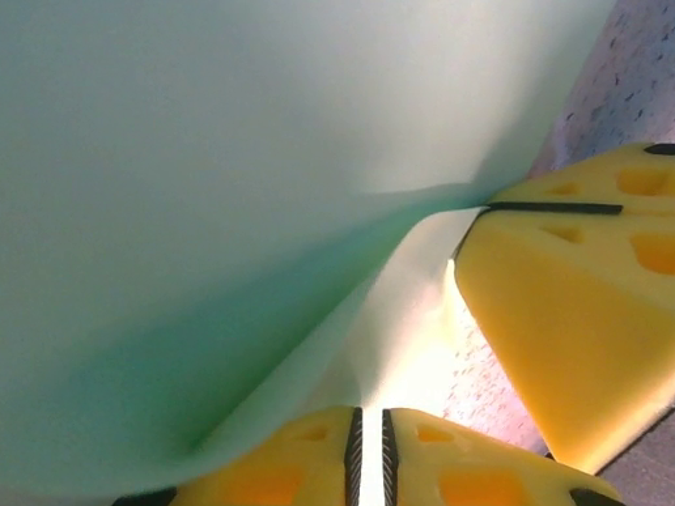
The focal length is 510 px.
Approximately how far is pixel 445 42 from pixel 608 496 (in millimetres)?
58

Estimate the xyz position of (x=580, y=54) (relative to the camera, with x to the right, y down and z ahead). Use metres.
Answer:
(0.040, -0.033, 0.081)

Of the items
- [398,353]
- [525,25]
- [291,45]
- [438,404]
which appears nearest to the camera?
[291,45]

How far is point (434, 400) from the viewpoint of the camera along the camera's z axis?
134 mm

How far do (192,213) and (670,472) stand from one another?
0.238 ft

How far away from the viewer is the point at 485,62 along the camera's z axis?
6.6 cm

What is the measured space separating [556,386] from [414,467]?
0.026 metres

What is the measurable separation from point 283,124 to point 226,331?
2.6 centimetres

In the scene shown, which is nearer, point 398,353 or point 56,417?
point 56,417

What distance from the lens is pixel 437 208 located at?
0.257ft

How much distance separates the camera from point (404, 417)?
8.2 cm

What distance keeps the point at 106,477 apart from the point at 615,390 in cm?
6.5

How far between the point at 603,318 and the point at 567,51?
4.2cm

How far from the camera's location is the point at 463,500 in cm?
7.3

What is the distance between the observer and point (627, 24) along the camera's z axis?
0.086 metres

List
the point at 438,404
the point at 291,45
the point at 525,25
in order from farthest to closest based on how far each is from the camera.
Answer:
the point at 438,404
the point at 525,25
the point at 291,45

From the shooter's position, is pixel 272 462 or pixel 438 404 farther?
pixel 438 404

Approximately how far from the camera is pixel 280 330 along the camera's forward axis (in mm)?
69

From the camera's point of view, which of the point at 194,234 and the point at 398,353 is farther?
the point at 398,353

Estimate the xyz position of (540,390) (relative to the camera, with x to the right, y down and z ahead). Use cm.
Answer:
(3.2, 2.1, 7.8)

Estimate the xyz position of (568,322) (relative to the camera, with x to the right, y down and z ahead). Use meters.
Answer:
(0.033, 0.010, 0.071)

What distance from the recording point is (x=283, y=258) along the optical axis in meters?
0.061

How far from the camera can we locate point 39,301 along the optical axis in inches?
1.72
